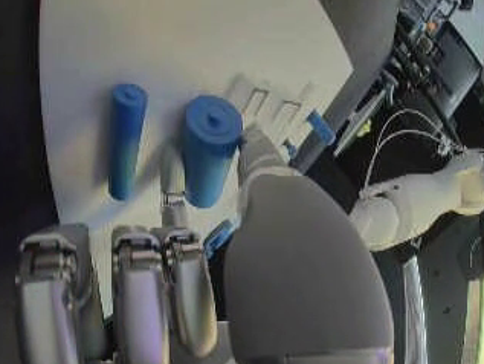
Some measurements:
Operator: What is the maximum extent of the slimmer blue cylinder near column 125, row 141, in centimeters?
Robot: 4.9 cm.
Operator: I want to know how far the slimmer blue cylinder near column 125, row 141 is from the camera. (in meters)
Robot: 0.079 m.
